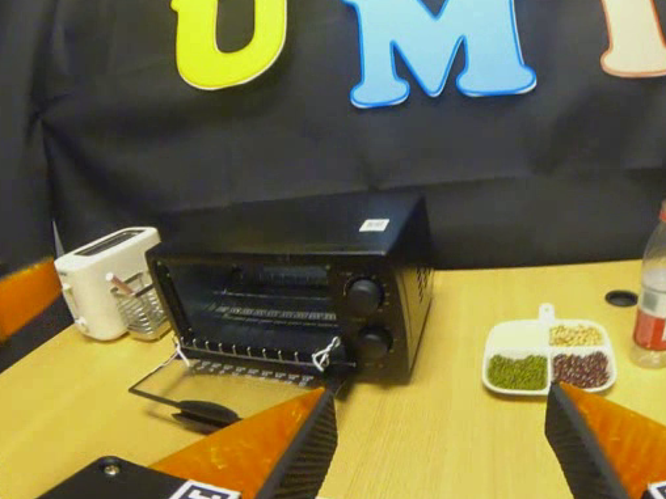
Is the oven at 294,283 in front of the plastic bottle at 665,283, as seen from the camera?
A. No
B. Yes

A

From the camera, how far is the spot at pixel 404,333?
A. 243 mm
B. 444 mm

B

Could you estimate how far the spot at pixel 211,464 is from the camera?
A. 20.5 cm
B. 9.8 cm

B

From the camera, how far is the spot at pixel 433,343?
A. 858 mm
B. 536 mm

B

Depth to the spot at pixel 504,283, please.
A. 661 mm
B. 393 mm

A

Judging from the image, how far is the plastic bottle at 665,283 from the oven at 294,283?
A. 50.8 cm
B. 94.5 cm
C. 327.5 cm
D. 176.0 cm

A

